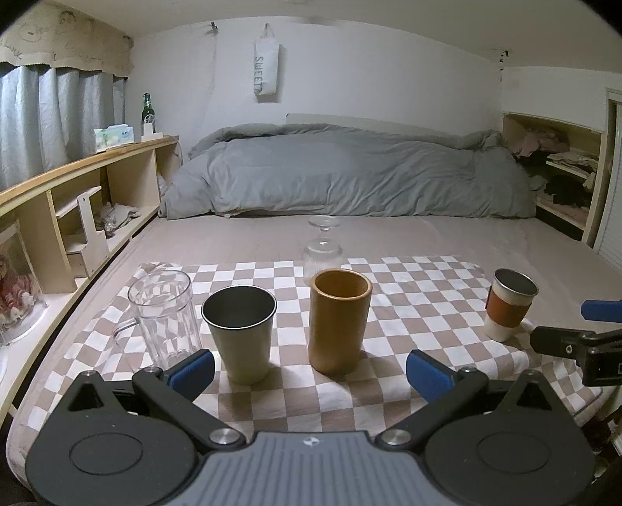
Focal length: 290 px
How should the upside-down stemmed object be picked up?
Gently, with a light grip.

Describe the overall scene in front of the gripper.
Several drinking vessels stand on a checked cloth spread over a bed. Behind them is a rumpled grey duvet against a white wall, with open shelving on both sides and a curtain at the left.

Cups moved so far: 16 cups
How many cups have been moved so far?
So far, 16 cups have been moved.

Tell me by how much the bottle at (148, 113) is farther from the camera than the brown wooden cup at (339, 319). In cm, please.
Around 77.6 cm deeper.

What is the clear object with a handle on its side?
It is a transparent mug.

The grey duvet at (350, 175) is how far from the camera? In cm, please.
It's 113.9 cm away.

